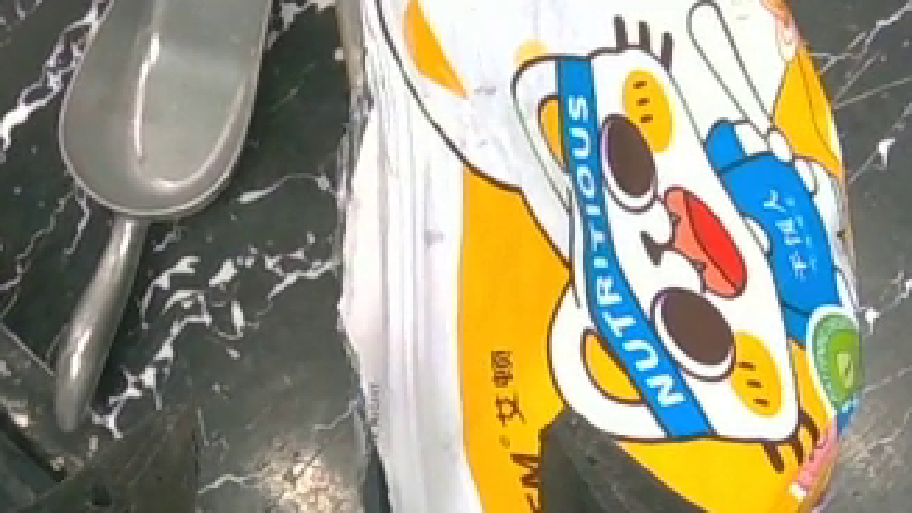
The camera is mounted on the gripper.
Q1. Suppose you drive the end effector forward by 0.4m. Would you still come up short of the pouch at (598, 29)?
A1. No.

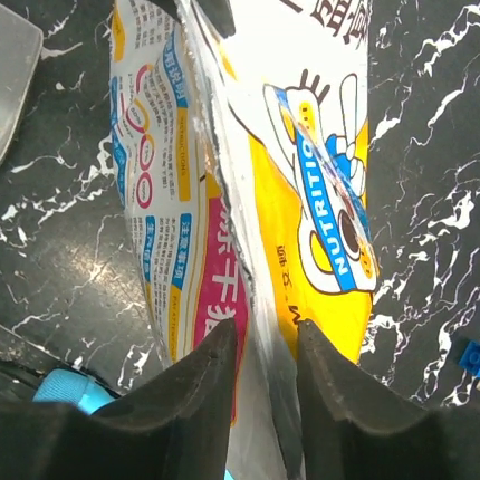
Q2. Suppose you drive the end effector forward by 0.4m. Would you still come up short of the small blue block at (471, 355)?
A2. No.

